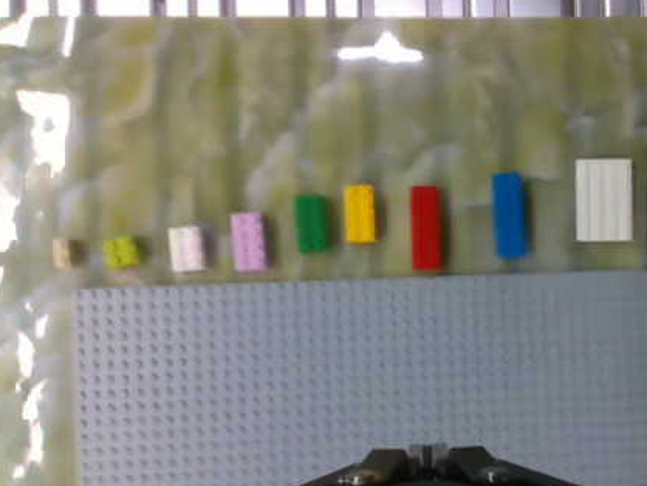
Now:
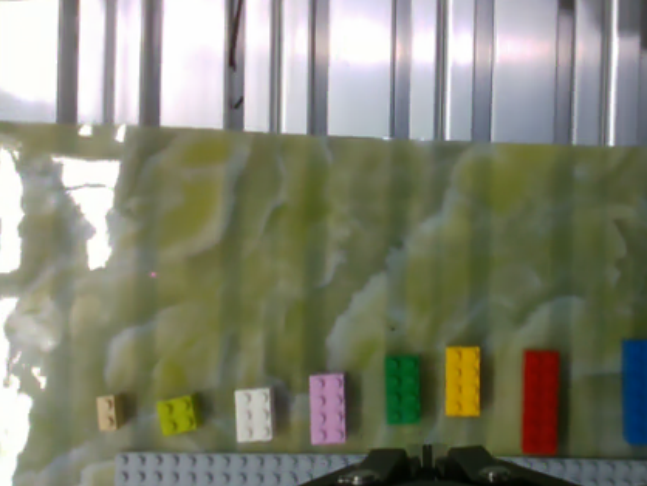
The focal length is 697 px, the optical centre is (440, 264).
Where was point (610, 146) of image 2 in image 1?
[473, 17]
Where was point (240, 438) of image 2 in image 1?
[176, 268]
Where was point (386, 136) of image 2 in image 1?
[286, 15]
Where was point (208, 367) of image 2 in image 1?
[146, 214]
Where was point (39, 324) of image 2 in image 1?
[3, 185]
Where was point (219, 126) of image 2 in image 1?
[146, 13]
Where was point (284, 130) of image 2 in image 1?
[200, 14]
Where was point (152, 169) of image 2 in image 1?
[92, 51]
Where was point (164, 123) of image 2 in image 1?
[101, 13]
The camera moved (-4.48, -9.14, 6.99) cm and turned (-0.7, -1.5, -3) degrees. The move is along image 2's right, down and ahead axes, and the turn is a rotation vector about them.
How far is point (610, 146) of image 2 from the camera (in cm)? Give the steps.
Same point in image 1: (473, 17)
Lens distortion: small
Without the rotation = (473, 17) rotated by (0.7, 1.5, 3) degrees = (505, 9)
Parallax in y = 9 - 146 = -137 px
Pixels from centre = 9 - 264 = -255 px
Depth = (focal length × move down - pixels from centre × move ahead) / parallax = (697 × (-9.14) - (-255) × 6.99) / (-137) = (-6370.58 - (-1782.45)) / (-137) = -4588.13 / (-137) = 33.5 cm
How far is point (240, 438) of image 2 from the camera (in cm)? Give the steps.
Same point in image 1: (176, 268)
Lens distortion: small
Without the rotation = (176, 268) rotated by (0.7, 1.5, 3) degrees = (197, 246)
Parallax in y = 246 - 438 = -192 px
Pixels from centre = 246 - 264 = -18 px
Depth = (focal length × move down - pixels from centre × move ahead) / parallax = (697 × (-9.14) - (-18) × 6.99) / (-192) = (-6370.58 - (-125.82)) / (-192) = -6244.76 / (-192) = 32.5 cm
